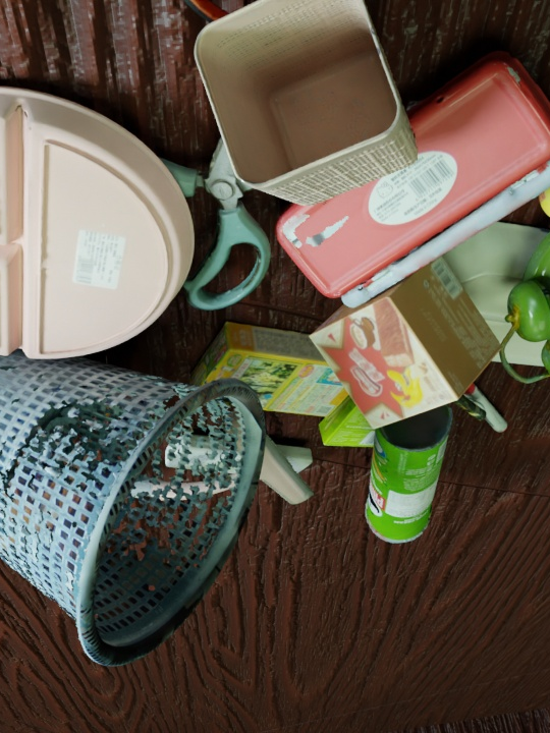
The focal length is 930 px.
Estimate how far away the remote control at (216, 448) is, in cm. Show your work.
Edges: (164, 451), (312, 456)
Actual span parallel to the image plane ≈ 15.2 cm
Apparent span = sqrt((312 - 164)^2 + (456 - 451)^2) = 148 px
Depth = focal length * actual span / apparent span = 930 * 15.2 / 148 = 95.5 cm
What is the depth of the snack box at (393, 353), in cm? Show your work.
Edges: (349, 393), (475, 306)
Actual span parallel to the image plane ≈ 11.8 cm
Apparent span = sqrt((475 - 349)^2 + (393 - 306)^2) = 153 px
Depth = focal length * actual span / apparent span = 930 * 11.8 / 153 = 71.7 cm
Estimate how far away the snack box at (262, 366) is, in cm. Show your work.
Edges: (194, 371), (348, 395)
Actual span parallel to the image plane ≈ 13.8 cm
Apparent span = sqrt((348 - 194)^2 + (395 - 371)^2) = 156 px
Depth = focal length * actual span / apparent span = 930 * 13.8 / 156 = 82.3 cm
